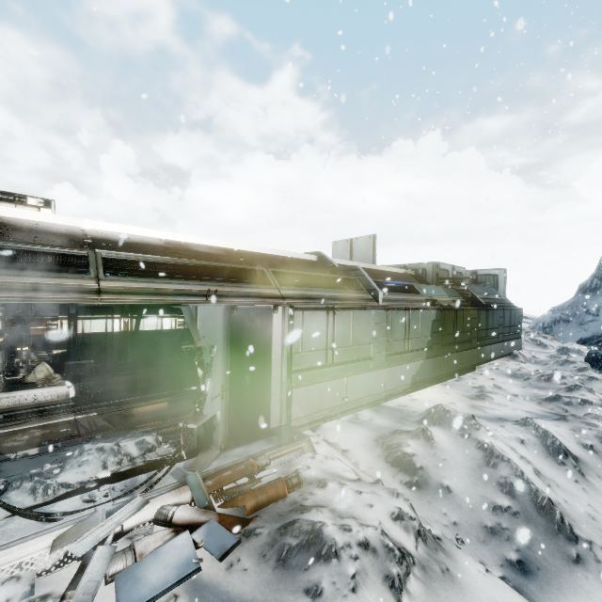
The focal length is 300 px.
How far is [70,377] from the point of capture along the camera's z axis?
9.94 m

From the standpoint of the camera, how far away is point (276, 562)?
347 centimetres

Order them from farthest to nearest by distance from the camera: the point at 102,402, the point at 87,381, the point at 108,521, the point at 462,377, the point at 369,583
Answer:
the point at 462,377 > the point at 87,381 > the point at 102,402 > the point at 108,521 > the point at 369,583

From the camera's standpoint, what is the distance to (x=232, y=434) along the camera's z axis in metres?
5.97

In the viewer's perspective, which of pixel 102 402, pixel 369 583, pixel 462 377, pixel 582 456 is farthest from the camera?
pixel 462 377

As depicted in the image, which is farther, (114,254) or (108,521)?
(114,254)

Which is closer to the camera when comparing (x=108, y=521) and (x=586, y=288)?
(x=108, y=521)

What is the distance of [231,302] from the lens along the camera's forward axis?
19.9 feet

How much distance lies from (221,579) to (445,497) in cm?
392

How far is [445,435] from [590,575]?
8.97 ft

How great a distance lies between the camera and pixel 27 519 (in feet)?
12.4

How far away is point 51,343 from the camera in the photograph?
10586 millimetres

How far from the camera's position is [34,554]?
3.41 metres

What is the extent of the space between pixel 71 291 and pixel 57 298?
0.23 metres

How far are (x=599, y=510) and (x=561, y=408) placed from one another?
552 centimetres

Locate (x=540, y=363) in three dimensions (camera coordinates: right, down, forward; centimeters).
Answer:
(1276, 333, 1605)

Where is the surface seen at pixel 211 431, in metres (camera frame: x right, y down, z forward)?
(-1.64, 2.37, 5.48)

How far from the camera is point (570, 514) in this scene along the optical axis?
16.3ft

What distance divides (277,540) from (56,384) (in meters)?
9.28

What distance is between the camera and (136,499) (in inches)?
162

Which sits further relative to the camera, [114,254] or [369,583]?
[114,254]

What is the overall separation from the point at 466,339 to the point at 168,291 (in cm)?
1221

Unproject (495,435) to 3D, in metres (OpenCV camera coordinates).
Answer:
(4.31, 3.00, 6.68)
